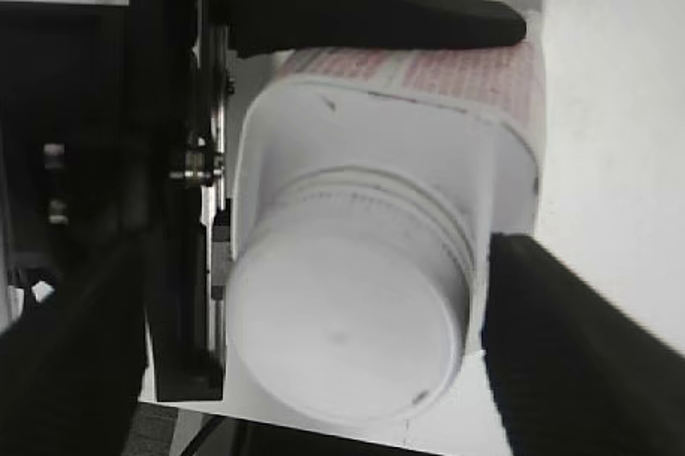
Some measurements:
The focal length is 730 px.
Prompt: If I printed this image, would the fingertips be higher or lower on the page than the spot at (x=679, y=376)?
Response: higher

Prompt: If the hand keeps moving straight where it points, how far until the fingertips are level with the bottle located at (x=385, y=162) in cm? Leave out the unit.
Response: 1.4

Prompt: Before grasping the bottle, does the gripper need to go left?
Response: no

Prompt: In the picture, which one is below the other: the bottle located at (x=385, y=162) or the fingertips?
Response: the fingertips

